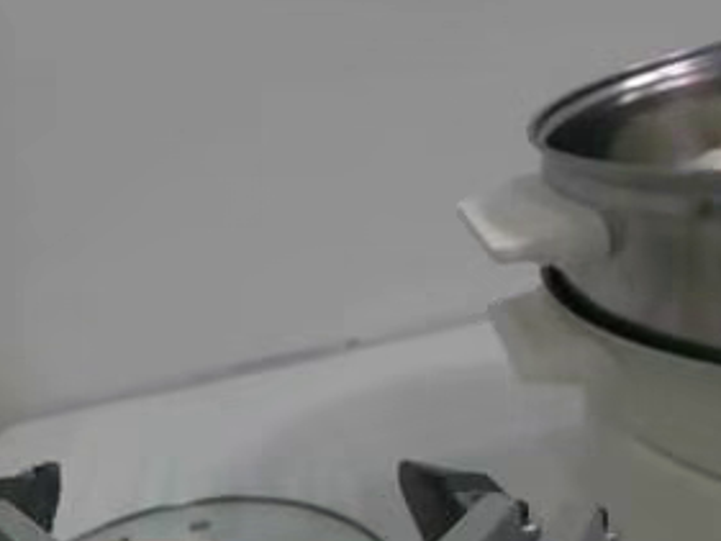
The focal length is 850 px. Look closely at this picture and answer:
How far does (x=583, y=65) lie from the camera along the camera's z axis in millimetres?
725

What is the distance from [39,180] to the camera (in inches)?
27.21

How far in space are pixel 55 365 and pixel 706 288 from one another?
1.890ft

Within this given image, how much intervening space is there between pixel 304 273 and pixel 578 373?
390mm

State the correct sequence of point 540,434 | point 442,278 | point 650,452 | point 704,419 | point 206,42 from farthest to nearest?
point 442,278 → point 206,42 → point 540,434 → point 650,452 → point 704,419

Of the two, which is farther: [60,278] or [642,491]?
[60,278]

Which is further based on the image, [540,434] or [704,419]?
[540,434]

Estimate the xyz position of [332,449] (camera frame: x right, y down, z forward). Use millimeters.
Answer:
(-22, 127, 608)

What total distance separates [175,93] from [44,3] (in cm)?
12.9

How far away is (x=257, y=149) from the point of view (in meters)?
0.710

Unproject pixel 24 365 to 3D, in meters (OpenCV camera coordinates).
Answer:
(-0.307, 0.087, 0.734)

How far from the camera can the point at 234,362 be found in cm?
75.5

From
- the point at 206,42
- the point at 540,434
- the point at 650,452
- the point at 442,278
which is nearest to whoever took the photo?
the point at 650,452

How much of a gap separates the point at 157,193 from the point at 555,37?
1.121ft

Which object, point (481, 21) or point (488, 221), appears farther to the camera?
point (481, 21)

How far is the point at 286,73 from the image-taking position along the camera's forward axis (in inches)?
27.40

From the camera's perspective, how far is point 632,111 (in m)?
0.492

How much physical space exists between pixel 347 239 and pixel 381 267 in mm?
38

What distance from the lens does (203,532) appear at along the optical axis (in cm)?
52.4

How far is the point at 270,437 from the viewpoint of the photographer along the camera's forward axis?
63.7cm

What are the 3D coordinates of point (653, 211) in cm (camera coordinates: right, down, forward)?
(10.2, -2.1, 33.3)

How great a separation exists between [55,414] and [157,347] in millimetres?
118

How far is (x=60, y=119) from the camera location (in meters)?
0.680
